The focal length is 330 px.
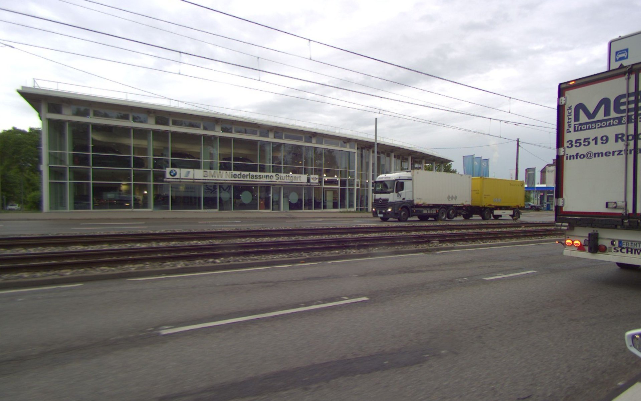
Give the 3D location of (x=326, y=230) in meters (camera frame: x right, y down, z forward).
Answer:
(0.16, 1.15, 14.19)

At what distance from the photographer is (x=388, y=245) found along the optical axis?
10.8 metres

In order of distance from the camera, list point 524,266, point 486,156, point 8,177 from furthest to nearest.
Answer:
1. point 8,177
2. point 486,156
3. point 524,266

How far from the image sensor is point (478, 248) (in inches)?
427

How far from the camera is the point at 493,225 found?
20240 mm

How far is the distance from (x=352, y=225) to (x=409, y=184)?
35.8 ft

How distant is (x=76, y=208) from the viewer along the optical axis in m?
23.4

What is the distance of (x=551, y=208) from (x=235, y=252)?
723 centimetres

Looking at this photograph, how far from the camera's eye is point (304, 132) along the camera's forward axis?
114 feet

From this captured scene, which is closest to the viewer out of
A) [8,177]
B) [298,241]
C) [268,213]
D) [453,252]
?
[453,252]

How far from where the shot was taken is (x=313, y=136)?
35320 millimetres

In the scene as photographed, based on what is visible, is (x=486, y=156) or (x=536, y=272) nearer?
(x=536, y=272)

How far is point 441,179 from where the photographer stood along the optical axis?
28044 mm

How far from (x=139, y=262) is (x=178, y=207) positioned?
21.4m

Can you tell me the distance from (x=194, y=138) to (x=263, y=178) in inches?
1489

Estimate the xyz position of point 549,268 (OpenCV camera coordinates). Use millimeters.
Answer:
(5015, 1400, 7291)

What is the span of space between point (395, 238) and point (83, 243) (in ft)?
31.6

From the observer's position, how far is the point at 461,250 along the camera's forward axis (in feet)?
33.7

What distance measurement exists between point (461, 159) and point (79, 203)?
45.7 meters

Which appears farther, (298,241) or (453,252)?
(298,241)

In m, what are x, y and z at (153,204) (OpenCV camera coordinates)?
(-13.46, 0.13, 26.13)

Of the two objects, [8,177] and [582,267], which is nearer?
[582,267]

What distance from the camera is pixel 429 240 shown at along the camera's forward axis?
1138cm
